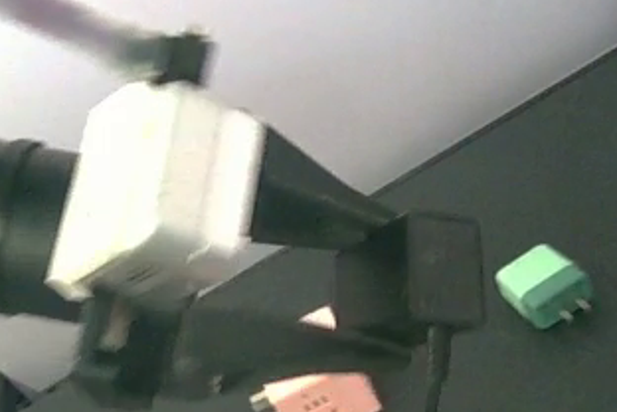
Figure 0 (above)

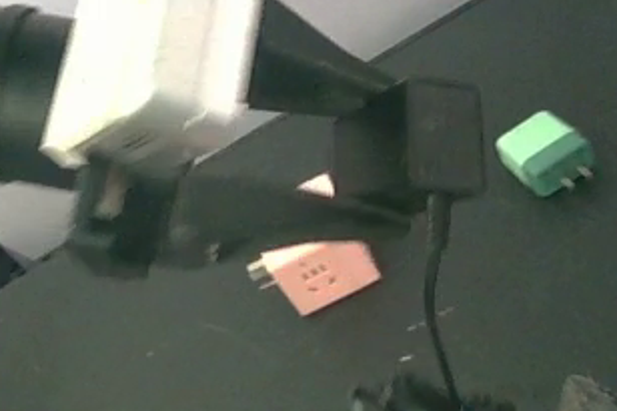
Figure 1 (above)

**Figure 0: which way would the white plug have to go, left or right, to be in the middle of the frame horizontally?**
right

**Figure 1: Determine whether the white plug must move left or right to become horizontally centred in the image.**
right

